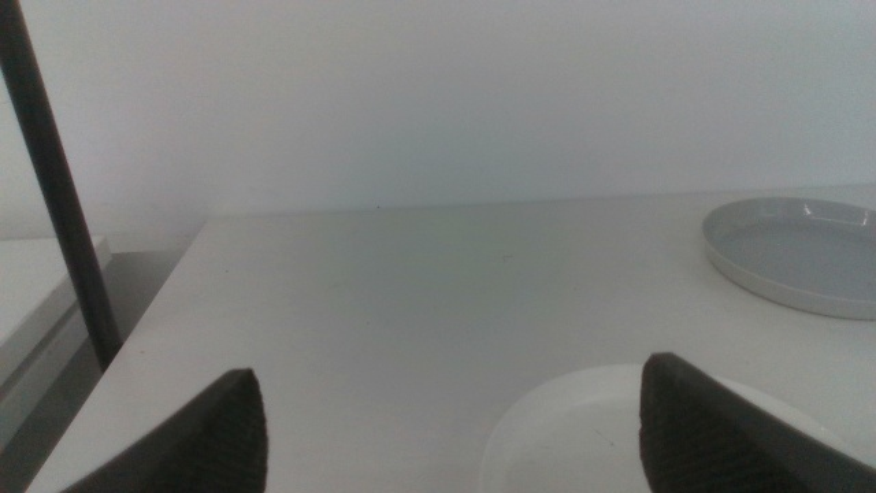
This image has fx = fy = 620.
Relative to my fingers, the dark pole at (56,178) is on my left.
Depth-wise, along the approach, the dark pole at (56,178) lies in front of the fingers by 281 mm.
